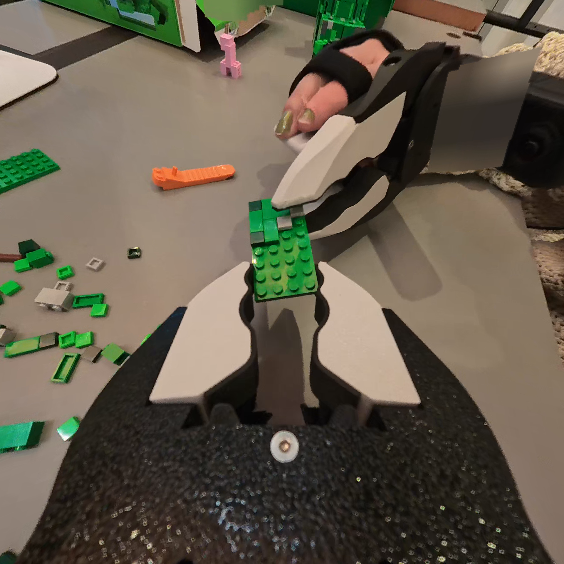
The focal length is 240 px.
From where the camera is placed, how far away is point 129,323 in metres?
0.153

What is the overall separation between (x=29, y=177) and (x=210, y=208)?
14.9 centimetres

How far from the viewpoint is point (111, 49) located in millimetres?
329

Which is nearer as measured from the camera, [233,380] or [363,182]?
[233,380]

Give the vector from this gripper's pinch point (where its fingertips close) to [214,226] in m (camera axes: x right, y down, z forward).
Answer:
(-0.058, -0.038, 0.056)

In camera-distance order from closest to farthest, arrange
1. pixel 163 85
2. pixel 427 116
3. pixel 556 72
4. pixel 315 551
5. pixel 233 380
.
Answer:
pixel 315 551
pixel 233 380
pixel 427 116
pixel 556 72
pixel 163 85

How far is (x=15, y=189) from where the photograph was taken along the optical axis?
0.631 ft

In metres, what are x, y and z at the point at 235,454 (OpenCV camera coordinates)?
(-0.009, 0.035, 0.048)

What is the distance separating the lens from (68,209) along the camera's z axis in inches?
7.46

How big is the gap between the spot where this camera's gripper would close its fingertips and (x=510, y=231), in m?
0.258

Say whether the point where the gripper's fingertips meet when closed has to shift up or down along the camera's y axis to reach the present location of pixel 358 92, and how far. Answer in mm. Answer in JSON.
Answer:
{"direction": "up", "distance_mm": 98}

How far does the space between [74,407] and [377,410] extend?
15.6 centimetres

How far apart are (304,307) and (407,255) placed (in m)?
0.111

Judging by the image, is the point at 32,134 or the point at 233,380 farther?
the point at 32,134

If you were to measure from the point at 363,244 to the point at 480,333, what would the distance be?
0.366 ft

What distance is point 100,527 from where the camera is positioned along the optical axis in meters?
0.039

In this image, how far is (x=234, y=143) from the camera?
0.260 m

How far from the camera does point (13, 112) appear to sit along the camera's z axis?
23.8 cm

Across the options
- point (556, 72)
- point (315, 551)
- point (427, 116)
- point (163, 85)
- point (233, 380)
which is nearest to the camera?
point (315, 551)

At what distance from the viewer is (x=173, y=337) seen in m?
0.080

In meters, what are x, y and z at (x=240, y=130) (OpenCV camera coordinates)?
(-0.048, -0.174, 0.273)

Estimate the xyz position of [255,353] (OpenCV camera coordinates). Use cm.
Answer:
(-0.8, 2.3, 7.5)

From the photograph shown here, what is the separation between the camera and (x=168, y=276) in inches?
6.78

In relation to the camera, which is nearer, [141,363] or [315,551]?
[315,551]

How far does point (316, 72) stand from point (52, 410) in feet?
0.787

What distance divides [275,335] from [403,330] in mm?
93

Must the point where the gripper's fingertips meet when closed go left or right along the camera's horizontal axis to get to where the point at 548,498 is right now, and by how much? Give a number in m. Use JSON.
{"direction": "right", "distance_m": 0.149}
